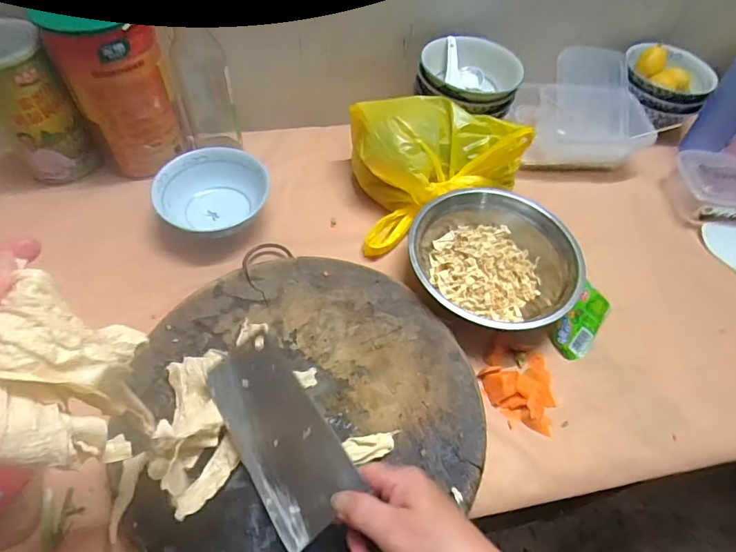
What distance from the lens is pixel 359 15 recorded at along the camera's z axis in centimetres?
72.8

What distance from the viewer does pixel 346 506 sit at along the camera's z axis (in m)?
0.347

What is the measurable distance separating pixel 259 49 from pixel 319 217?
0.280 m

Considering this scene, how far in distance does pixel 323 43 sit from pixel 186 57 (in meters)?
0.223

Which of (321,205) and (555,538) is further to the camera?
(555,538)

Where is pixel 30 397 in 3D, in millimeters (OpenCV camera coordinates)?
(-179, 65, 249)

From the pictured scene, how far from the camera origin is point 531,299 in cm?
60.3

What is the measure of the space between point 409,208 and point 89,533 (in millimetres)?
505

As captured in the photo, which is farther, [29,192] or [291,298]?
[29,192]

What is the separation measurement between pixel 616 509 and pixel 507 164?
969 mm

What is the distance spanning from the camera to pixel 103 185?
2.261 ft

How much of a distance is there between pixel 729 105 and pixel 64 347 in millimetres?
909

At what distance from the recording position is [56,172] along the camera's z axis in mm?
654

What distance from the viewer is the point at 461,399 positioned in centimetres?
48.3

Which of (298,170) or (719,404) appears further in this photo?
(298,170)

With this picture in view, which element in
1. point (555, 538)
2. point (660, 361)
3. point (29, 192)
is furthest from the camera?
point (555, 538)

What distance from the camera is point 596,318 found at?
1.919ft

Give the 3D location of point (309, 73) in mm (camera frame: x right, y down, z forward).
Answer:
(-94, -326, 758)

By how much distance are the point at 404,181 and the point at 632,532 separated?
1072 millimetres

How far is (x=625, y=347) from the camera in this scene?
57.7 cm

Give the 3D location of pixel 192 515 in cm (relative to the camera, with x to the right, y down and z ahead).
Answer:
(-15.2, 20.7, 40.7)

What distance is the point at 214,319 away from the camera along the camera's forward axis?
0.525 metres

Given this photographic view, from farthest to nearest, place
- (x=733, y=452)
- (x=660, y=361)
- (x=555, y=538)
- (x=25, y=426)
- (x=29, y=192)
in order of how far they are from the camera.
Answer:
(x=555, y=538) → (x=29, y=192) → (x=660, y=361) → (x=733, y=452) → (x=25, y=426)
